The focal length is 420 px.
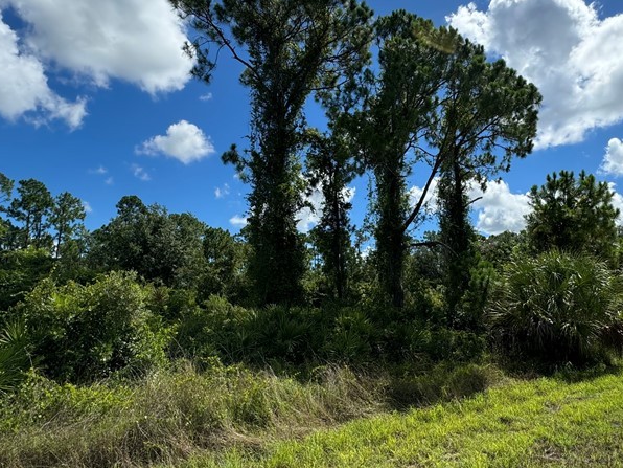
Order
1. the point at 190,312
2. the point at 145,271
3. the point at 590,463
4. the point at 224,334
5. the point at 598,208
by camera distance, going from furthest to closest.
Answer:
the point at 145,271 → the point at 598,208 → the point at 190,312 → the point at 224,334 → the point at 590,463

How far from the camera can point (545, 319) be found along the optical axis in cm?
1043

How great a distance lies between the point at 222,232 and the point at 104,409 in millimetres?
40014

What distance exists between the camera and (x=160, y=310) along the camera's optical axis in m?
15.7

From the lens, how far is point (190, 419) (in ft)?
19.2

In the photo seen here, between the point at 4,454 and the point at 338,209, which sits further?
the point at 338,209

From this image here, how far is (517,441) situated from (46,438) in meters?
5.54

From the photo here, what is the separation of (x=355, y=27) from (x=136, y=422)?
1847 centimetres

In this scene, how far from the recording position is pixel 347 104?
1719 cm

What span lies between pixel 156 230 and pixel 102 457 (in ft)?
98.2

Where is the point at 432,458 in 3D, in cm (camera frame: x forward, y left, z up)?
(474, -138, -250)

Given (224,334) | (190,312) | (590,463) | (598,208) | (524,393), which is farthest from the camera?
(598,208)

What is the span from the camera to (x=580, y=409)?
618 centimetres

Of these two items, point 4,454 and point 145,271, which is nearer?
point 4,454

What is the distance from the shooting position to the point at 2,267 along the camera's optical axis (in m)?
32.5

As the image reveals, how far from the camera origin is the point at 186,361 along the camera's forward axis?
8.38 meters

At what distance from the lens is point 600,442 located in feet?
15.7

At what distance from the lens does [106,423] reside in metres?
5.52

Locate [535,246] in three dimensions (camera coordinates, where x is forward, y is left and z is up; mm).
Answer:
(19828, -11086, -569)

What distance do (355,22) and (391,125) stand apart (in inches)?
259

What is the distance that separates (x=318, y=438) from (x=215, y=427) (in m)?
1.38

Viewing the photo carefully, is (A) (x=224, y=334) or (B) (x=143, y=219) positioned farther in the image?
(B) (x=143, y=219)

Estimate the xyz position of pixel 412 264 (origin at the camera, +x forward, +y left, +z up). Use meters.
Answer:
(18.05, -4.48, -1.27)
